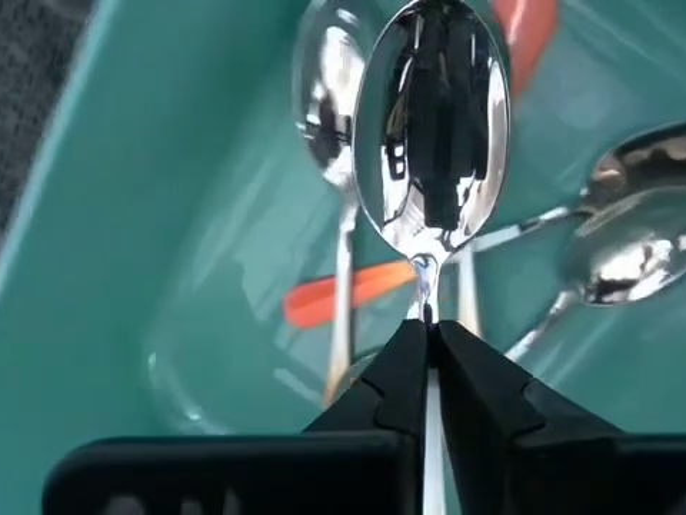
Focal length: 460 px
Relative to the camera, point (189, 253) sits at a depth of 19 cm.
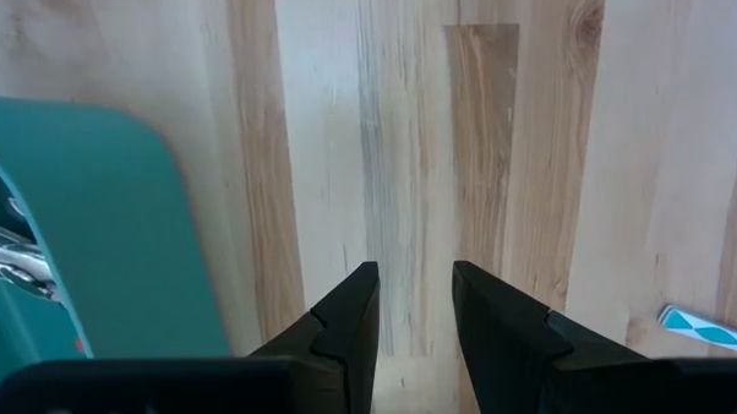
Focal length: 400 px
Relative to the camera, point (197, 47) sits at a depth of 22 cm.
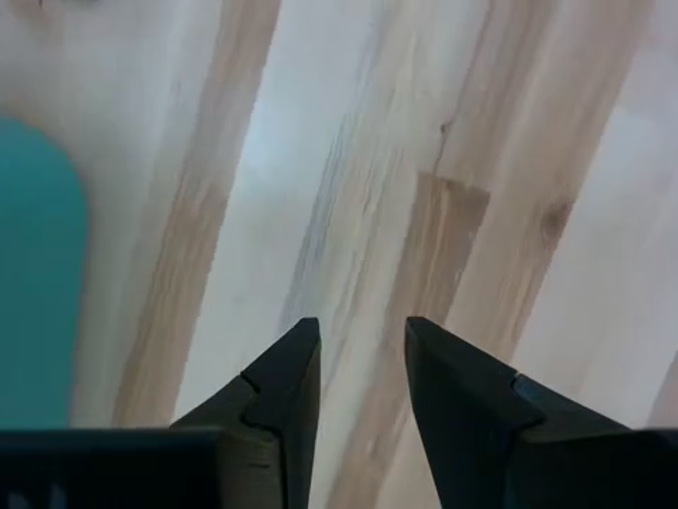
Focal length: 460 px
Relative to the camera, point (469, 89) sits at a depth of 23 cm.
